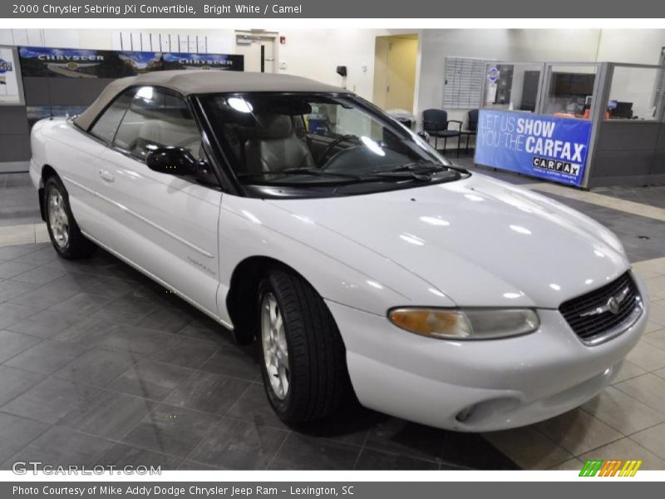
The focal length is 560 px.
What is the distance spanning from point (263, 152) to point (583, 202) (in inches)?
214

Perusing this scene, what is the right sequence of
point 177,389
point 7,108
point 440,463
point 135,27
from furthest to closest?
point 135,27, point 7,108, point 177,389, point 440,463

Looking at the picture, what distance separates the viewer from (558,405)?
187 cm

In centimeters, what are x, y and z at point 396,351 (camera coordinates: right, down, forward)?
(20, 32, 174)

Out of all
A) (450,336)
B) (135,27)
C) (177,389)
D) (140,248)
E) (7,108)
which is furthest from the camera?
(135,27)

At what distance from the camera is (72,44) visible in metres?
11.1

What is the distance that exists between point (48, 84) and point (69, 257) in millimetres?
5075

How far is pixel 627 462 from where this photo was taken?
2094 millimetres

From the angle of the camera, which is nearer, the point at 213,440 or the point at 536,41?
the point at 213,440

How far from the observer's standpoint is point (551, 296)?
1.80 meters

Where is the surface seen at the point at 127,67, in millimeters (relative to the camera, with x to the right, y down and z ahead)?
(-3271, -2899, 8938)

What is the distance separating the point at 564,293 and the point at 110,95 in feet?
9.67

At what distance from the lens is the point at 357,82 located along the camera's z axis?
41.6ft

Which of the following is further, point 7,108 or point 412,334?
point 7,108

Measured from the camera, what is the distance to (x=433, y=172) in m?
2.73

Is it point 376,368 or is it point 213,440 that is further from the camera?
point 213,440

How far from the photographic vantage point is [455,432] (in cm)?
222

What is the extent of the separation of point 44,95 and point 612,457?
27.3 ft

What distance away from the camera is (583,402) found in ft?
6.51

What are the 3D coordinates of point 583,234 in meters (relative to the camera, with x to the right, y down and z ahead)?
(1.01, -0.06, 2.24)

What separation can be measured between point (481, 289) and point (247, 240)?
910mm

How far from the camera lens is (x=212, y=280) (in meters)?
2.44

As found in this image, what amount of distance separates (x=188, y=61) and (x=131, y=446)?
863 centimetres
